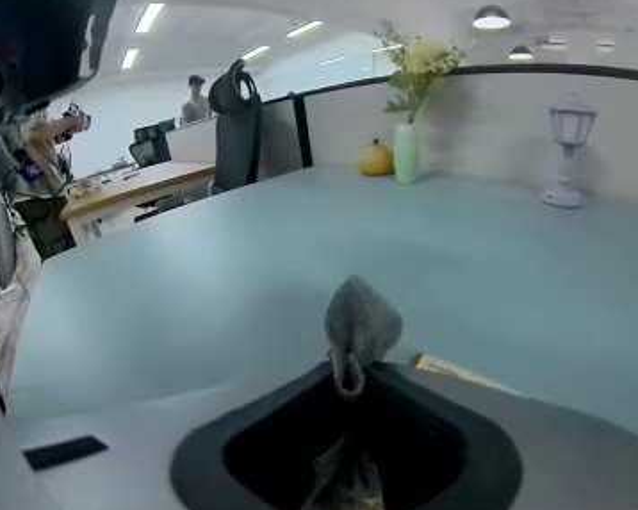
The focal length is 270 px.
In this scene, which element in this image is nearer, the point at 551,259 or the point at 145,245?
the point at 551,259

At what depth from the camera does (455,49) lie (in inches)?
15.22

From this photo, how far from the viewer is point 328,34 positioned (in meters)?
4.222

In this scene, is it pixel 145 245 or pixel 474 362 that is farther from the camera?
pixel 145 245

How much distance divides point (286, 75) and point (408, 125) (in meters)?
6.363

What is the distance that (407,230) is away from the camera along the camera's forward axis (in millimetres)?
358

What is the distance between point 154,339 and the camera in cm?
24.4

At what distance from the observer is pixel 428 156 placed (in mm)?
599

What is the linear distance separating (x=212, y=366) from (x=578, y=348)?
11.23 inches

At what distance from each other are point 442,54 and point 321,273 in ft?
1.499

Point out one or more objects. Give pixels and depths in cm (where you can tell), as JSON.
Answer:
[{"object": "calculator", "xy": [462, 375]}, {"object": "grey cloth", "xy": [364, 318]}, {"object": "small lamp", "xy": [565, 170], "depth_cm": 32.3}]

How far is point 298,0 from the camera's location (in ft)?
7.506

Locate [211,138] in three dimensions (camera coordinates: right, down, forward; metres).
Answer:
(-0.614, -0.631, 1.383)

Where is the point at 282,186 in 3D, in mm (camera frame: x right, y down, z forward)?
(-95, -172, 669)

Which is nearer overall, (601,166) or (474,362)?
(474,362)

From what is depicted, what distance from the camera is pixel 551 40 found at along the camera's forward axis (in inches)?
120.48

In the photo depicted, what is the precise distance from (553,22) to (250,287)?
6.858m

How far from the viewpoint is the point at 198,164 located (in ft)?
4.894
